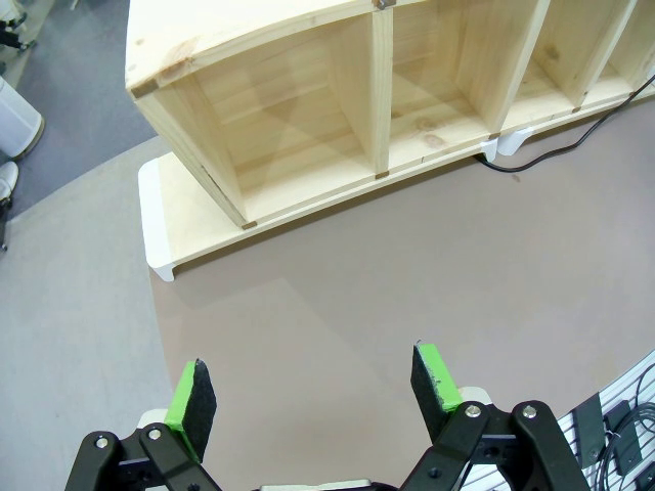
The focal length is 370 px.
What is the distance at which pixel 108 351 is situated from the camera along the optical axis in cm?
136.8

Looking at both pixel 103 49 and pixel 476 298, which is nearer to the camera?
pixel 476 298

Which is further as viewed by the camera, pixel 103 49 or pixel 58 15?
pixel 58 15

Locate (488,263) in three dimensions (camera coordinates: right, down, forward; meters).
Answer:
(0.231, 0.018, 0.499)

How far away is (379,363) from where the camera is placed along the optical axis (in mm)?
474

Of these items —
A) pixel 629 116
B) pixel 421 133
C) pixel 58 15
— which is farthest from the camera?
pixel 58 15

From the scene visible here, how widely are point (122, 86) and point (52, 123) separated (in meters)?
0.603

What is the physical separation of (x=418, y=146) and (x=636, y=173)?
0.452 meters

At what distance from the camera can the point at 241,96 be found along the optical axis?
1.674 feet

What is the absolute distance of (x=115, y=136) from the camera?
1.756 m

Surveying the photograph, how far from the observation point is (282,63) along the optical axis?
1.587ft

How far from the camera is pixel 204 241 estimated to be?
0.499 meters

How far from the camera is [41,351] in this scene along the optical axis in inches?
55.35

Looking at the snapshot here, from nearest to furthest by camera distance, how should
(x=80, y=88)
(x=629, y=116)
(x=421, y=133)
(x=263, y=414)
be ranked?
(x=263, y=414)
(x=421, y=133)
(x=629, y=116)
(x=80, y=88)

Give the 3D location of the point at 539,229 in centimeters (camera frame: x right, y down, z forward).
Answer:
(32.5, -3.3, 50.5)

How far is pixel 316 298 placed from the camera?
51.3cm

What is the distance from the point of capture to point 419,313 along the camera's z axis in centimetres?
49.0

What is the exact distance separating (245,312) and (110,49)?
103.07 inches

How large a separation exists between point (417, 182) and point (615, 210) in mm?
361

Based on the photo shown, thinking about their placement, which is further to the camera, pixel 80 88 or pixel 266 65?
pixel 80 88

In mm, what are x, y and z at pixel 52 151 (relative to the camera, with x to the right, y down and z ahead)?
(-1718, -620, 1816)

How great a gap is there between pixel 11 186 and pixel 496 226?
266.6 cm

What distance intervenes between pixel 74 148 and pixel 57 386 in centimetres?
133.9
